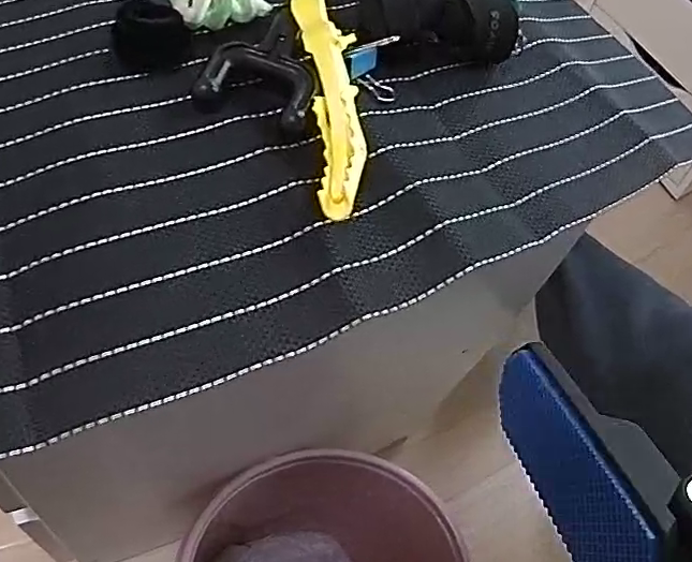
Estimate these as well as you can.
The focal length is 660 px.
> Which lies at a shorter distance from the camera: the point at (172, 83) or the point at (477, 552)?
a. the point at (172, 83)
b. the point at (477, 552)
a.
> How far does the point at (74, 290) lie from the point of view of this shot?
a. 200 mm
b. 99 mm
a.
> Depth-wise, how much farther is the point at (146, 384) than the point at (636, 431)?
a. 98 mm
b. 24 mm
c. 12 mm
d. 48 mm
a.
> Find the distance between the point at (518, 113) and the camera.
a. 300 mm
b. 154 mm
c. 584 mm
a.
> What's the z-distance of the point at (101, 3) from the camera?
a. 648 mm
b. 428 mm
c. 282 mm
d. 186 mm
c.
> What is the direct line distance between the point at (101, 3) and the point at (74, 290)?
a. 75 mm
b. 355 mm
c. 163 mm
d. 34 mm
c.
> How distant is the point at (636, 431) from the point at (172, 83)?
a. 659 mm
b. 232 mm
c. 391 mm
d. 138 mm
b.
